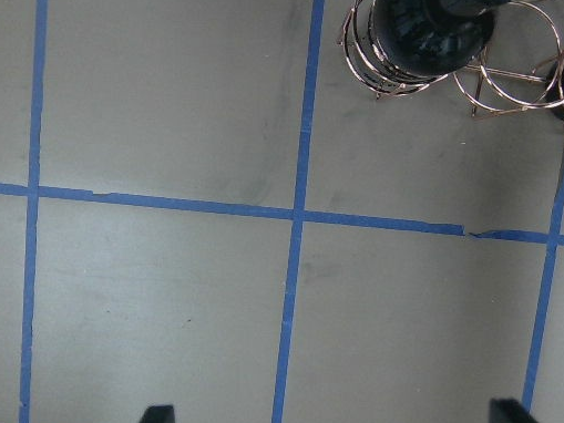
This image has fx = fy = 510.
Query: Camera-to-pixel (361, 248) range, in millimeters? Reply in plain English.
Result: Pixel (361, 248) lies at roughly 474 millimeters from the camera.
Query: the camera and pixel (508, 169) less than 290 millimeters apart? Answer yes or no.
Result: no
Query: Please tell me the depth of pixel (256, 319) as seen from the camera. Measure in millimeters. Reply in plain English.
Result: The distance from the camera to pixel (256, 319) is 483 millimeters.
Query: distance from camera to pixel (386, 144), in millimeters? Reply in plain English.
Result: Pixel (386, 144) sits 463 millimeters from the camera.
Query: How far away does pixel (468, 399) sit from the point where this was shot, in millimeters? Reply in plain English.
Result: The estimated depth of pixel (468, 399) from the camera is 486 millimeters.
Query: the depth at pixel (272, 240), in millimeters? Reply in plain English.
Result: In this image, the depth of pixel (272, 240) is roughly 475 millimeters.
